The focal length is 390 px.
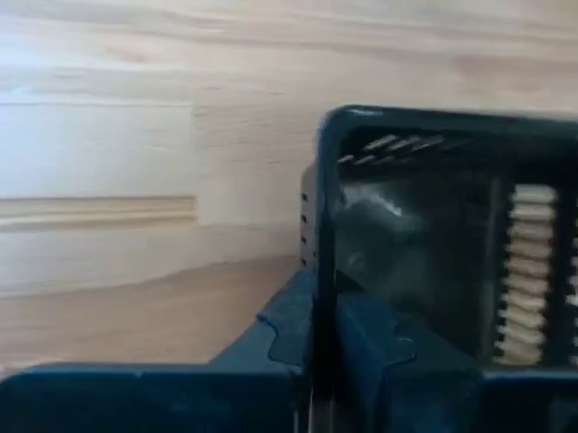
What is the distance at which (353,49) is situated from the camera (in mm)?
156

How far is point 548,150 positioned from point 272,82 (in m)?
0.097

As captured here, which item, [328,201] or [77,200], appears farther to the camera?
[77,200]

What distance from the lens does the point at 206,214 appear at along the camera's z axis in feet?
0.495

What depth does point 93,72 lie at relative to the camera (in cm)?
13.1

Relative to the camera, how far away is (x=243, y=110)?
0.148 m

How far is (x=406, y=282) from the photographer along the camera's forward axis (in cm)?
16.3

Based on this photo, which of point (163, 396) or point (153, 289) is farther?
point (153, 289)

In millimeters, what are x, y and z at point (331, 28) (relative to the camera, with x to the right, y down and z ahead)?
(17, -74, 152)

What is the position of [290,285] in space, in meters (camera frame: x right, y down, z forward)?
(0.000, 0.016, 0.092)

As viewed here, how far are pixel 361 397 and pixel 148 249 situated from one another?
103 mm

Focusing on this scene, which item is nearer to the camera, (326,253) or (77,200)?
(326,253)

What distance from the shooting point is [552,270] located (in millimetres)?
151

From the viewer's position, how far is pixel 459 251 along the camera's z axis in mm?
165

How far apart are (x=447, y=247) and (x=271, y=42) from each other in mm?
109

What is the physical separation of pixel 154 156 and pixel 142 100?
2.0 centimetres

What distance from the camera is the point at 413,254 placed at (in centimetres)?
16.2

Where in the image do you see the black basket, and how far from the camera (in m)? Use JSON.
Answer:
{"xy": [318, 260], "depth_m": 0.089}
